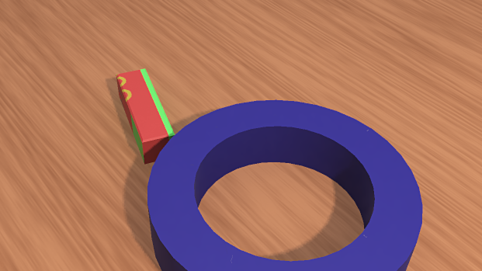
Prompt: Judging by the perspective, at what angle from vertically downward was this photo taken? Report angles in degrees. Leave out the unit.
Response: 47

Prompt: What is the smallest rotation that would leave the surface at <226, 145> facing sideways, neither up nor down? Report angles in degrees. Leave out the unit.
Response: 0

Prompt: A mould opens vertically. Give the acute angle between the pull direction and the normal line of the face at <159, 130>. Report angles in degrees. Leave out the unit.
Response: 0

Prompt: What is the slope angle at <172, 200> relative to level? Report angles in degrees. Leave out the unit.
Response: 0

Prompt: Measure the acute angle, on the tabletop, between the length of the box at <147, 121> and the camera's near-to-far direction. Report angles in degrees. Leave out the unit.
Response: 23

